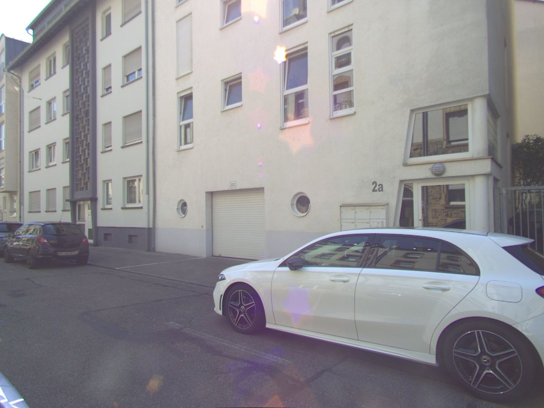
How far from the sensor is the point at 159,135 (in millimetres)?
13751

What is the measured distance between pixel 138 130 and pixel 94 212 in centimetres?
519

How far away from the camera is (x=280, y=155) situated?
9.93m

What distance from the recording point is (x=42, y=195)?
71.6 feet

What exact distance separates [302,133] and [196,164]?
4.51m

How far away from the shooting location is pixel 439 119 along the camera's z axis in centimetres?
1052

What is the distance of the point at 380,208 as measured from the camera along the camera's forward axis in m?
8.00

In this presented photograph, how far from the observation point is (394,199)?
25.9 ft

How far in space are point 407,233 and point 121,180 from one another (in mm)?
14657

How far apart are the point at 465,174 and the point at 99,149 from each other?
16221mm

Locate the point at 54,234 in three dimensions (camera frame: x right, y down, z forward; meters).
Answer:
(-6.87, 0.92, 10.45)

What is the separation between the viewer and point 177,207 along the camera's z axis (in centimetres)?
1299

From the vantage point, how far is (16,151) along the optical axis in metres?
25.1

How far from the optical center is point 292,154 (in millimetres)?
9692

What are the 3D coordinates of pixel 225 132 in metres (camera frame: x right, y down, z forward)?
(-1.57, -2.35, 11.37)

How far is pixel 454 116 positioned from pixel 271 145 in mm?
5708

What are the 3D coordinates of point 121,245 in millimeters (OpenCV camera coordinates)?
(-6976, 1869, 15481)

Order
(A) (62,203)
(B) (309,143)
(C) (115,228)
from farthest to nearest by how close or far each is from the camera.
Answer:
(A) (62,203), (C) (115,228), (B) (309,143)

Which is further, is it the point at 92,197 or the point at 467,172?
the point at 92,197

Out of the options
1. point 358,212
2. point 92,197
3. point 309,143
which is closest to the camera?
point 358,212

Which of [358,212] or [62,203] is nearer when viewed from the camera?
[358,212]

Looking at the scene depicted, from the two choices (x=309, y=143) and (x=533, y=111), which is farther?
(x=533, y=111)

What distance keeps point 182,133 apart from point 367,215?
8.21m
